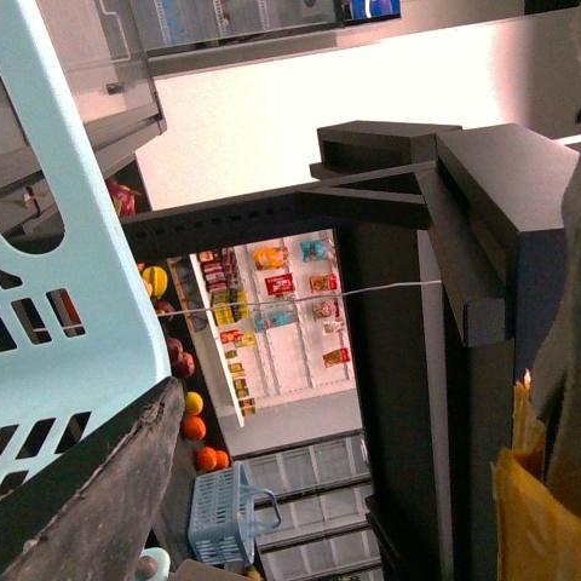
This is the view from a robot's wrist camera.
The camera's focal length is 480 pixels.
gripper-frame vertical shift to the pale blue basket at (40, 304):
down 4.7 cm
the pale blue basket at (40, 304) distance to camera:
22.4 cm
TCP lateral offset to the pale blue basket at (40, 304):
left 14.5 cm
